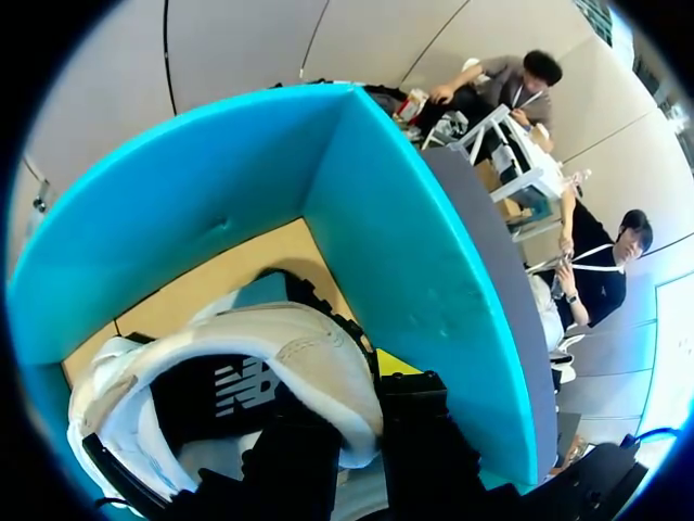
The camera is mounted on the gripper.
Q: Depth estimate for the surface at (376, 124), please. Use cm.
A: 7.9 centimetres, roughly.
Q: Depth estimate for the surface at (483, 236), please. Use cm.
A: 30.7 centimetres, roughly.
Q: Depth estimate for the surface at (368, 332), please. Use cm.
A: 18.8 centimetres, roughly.
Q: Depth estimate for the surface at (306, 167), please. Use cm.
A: 12.2 centimetres, roughly.
